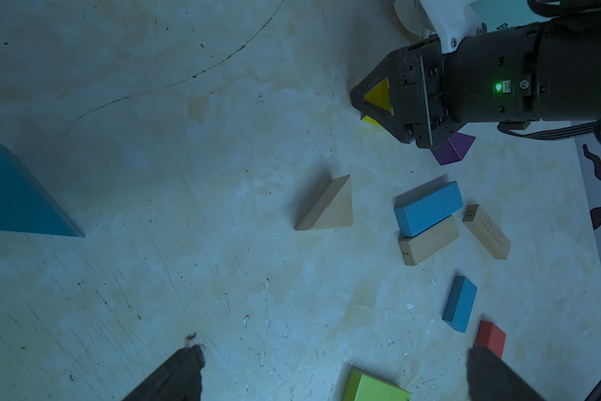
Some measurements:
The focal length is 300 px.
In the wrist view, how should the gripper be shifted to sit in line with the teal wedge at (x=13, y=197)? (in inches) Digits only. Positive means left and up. [+6.0, +0.8]
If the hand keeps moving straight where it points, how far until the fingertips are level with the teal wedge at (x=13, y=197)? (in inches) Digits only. 2.7
